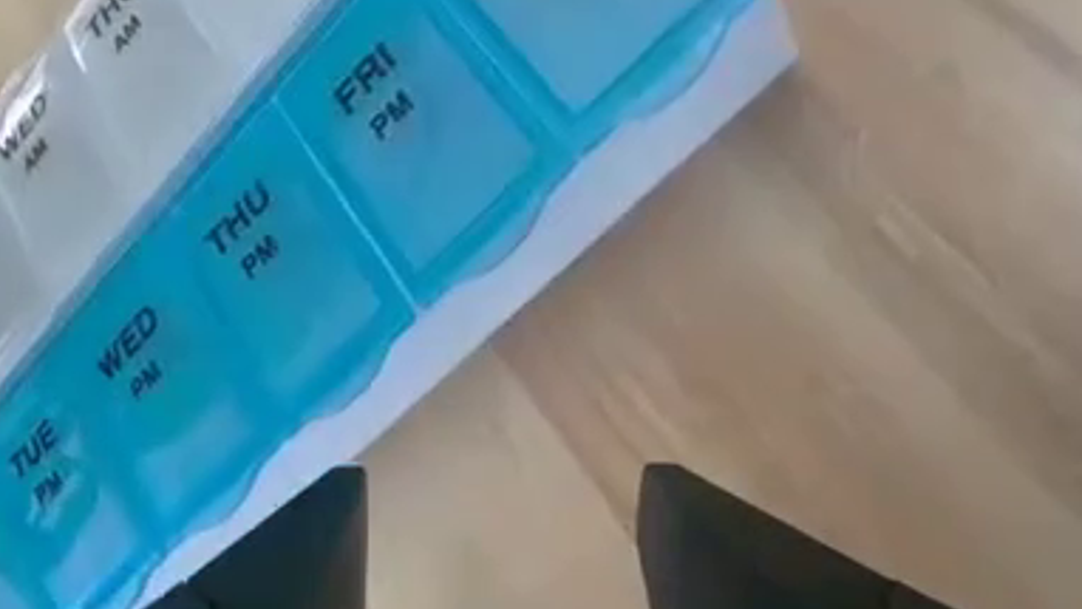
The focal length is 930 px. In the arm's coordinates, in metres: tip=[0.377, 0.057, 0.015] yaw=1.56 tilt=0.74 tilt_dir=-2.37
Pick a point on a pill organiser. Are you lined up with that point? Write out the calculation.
Pill organiser: at (276, 228)
Going straight down, the gripper lands at: (591, 496)
Error right in the picture ~ -0.029 m
Error up in the picture ~ 0.036 m
Picture right, in the arm's axes = (cos(yaw), sin(yaw)) = (cos(1.56), sin(1.56)) = (0.011, 1.000)
Picture up, in the arm's axes = (-sin(yaw), cos(yaw)) = (-1.000, 0.011)
Move = error right * picture right + error up * picture up = -0.029 * (0.011, 1.000) + 0.036 * (-1.000, 0.011) = (-0.036, -0.029) m
New position = tip + move = (0.377, 0.057) + (-0.036, -0.029) = (0.341, 0.028) m
Distance to move = sqrt((-0.036)**2 + (-0.029)**2) = 0.046 m
Lined up (within 0.02 m)? 0.046 >= 0.02, so no
